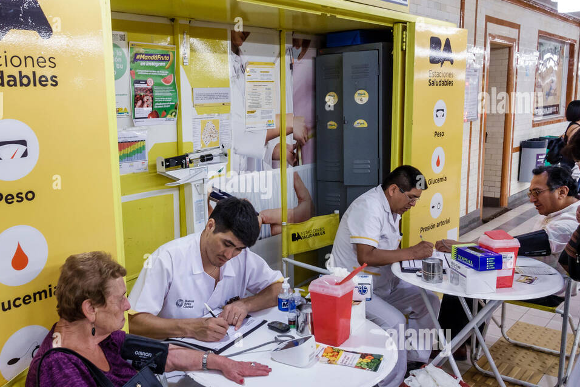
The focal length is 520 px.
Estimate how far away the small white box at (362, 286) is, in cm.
290.6
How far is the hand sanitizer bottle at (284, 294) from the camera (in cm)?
266.6
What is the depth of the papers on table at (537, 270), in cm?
335.5
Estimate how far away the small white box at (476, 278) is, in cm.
303.5
